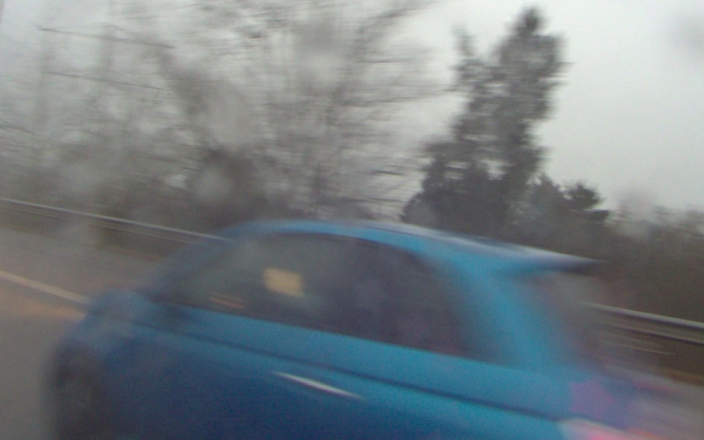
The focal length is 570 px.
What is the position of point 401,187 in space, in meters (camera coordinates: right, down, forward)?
(2.27, -1.38, 25.41)

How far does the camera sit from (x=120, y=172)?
22.7 m

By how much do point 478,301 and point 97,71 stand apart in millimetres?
23367

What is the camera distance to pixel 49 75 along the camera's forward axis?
26.6 meters

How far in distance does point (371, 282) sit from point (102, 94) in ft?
83.4

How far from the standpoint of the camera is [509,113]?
3763cm

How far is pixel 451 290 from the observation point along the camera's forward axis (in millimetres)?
2373

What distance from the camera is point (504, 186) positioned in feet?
120

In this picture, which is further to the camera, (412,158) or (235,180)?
(412,158)

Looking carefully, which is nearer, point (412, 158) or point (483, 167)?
point (412, 158)

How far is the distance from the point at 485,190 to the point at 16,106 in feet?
89.0

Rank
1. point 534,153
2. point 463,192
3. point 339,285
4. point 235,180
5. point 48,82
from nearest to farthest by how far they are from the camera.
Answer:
point 339,285 → point 235,180 → point 48,82 → point 534,153 → point 463,192

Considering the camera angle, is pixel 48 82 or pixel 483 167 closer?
pixel 48 82

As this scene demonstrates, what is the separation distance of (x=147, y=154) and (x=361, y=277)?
22861 millimetres

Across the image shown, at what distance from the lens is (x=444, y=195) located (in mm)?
39176

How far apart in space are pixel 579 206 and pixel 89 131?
62.2m

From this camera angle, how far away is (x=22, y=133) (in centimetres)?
2475

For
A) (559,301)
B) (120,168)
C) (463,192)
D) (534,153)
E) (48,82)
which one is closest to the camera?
(559,301)

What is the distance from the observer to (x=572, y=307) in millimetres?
1930

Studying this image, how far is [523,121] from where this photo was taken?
35570 millimetres

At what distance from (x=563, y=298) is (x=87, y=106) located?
3094 cm

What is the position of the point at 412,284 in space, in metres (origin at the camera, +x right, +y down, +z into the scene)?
(0.23, 0.24, 2.19)

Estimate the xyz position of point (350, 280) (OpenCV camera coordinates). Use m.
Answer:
(0.00, 0.25, 2.43)
